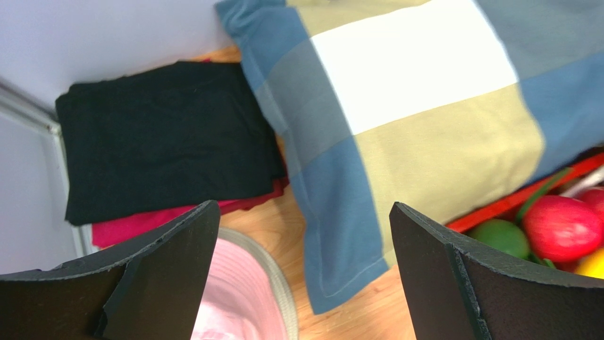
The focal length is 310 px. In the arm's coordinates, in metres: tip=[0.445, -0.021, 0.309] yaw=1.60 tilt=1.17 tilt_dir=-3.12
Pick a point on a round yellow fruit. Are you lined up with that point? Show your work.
Round yellow fruit: at (590, 268)
Where the gripper would land if lowered vertically: (304, 244)
Offset right in the image ≈ 0.306 m
Offset up in the image ≈ -0.026 m
Image right, in the arm's axes = (cos(yaw), sin(yaw)) = (cos(1.60), sin(1.60)) = (-0.029, 1.000)
Image up, in the arm's axes = (-sin(yaw), cos(yaw)) = (-1.000, -0.029)
Move = offset right · image right + offset up · image up = 0.306 · (-0.029, 1.000) + (-0.026) · (-1.000, -0.029) = (0.017, 0.307) m
Target = tip + move = (0.445, -0.021) + (0.017, 0.307) = (0.462, 0.286) m
Distance to move = √(0.017² + 0.307²) = 0.307 m
Lined up (within 0.02 m)? 0.307 ≥ 0.02, so no
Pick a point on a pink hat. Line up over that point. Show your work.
Pink hat: at (248, 306)
Where the gripper would land if lowered vertically: (304, 244)
Offset right in the image ≈ -0.060 m
Offset up in the image ≈ -0.067 m
Image right, in the arm's axes = (cos(yaw), sin(yaw)) = (cos(1.60), sin(1.60)) = (-0.029, 1.000)
Image up, in the arm's axes = (-sin(yaw), cos(yaw)) = (-1.000, -0.029)
Move = offset right · image right + offset up · image up = -0.060 · (-0.029, 1.000) + (-0.067) · (-1.000, -0.029) = (0.069, -0.058) m
Target = tip + move = (0.445, -0.021) + (0.069, -0.058) = (0.514, -0.079) m
Distance to move = √(0.069² + (-0.058)²) = 0.090 m
Lined up before the move (within 0.02 m)? 0.090 ≥ 0.02, so no
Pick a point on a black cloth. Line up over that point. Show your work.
Black cloth: at (171, 144)
Where the gripper would land if lowered vertically: (304, 244)
Offset right in the image ≈ -0.184 m
Offset up in the image ≈ 0.132 m
Image right, in the arm's axes = (cos(yaw), sin(yaw)) = (cos(1.60), sin(1.60)) = (-0.029, 1.000)
Image up, in the arm's axes = (-sin(yaw), cos(yaw)) = (-1.000, -0.029)
Move = offset right · image right + offset up · image up = -0.184 · (-0.029, 1.000) + 0.132 · (-1.000, -0.029) = (-0.127, -0.188) m
Target = tip + move = (0.445, -0.021) + (-0.127, -0.188) = (0.318, -0.209) m
Distance to move = √((-0.127)² + (-0.188)²) = 0.227 m
Lined up before the move (within 0.02 m)? 0.227 ≥ 0.02, so no
